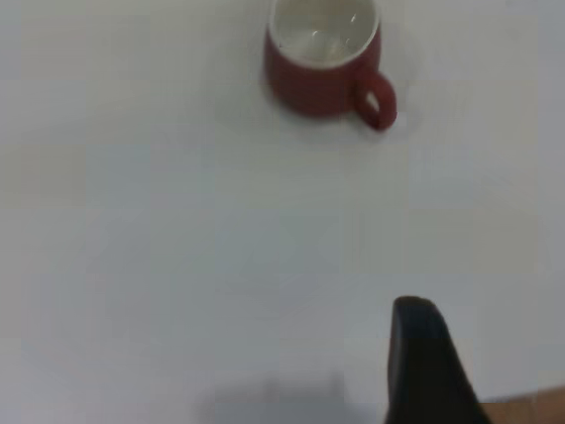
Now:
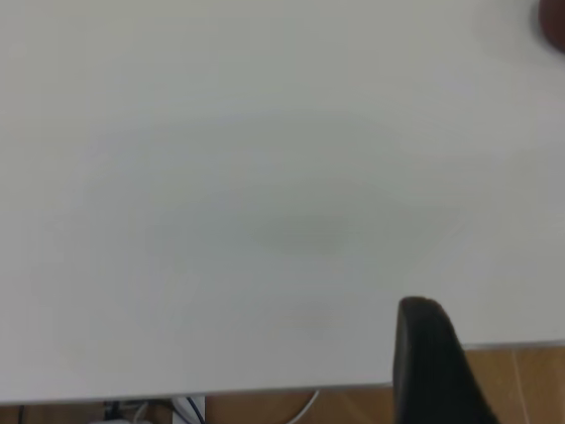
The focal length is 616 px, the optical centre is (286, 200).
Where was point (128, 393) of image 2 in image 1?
out of view
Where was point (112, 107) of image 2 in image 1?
[67, 177]
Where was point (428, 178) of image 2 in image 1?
[412, 221]
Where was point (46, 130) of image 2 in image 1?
[0, 213]
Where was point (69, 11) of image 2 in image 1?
[0, 66]
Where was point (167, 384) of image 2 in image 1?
out of view
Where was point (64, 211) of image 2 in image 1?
[34, 305]
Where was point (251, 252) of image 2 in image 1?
[239, 327]
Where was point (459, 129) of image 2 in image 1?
[440, 161]
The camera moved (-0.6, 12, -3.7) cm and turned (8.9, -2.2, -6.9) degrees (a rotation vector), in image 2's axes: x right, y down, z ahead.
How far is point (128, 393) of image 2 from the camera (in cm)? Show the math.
Match in image 1: out of view, so can't triangulate
Depth ≈ 43.9 cm
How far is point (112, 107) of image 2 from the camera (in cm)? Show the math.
Match in image 1: (67, 177)
Lens distortion: small
Corrected for the turn = (67, 177) rotated by (-8.9, 2.2, 6.9) degrees = (91, 248)
Disparity in y = 248 - 107 = 141 px
Pixels from centre = 248 - 200 = 48 px
Depth = (focal length * move down - pixels from centre * move ahead) / disparity = (616 * 12 - 48 * (-3.7)) / 141 = (7392 - (-177.6)) / 141 = 7569.6 / 141 = 53.7 cm
